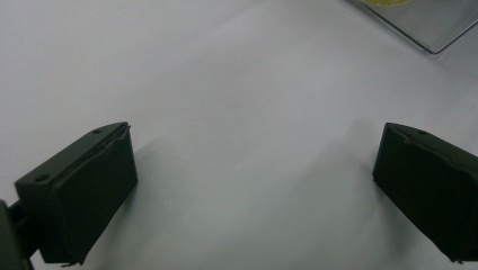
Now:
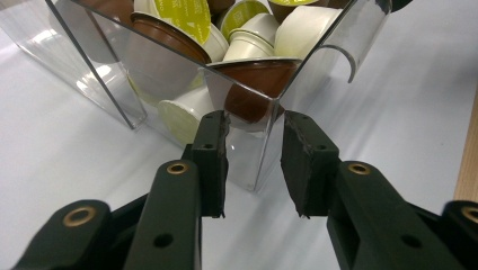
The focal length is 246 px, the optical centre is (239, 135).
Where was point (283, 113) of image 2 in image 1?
moved
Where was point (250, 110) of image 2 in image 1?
moved
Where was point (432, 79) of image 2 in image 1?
out of view
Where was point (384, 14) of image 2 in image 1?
moved
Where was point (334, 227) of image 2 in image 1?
on the gripper
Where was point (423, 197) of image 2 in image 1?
out of view
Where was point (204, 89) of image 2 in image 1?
out of view
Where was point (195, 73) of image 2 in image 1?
out of view
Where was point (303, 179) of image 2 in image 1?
on the gripper
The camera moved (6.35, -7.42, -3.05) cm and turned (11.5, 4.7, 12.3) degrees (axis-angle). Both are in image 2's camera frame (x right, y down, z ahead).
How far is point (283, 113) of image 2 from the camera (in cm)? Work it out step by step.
Same point in image 1: it moved, so can't triangulate
Estimated depth ≈ 9.8 cm
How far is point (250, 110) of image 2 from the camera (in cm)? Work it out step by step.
Same point in image 1: it moved, so can't triangulate
Estimated depth ≈ 9.1 cm
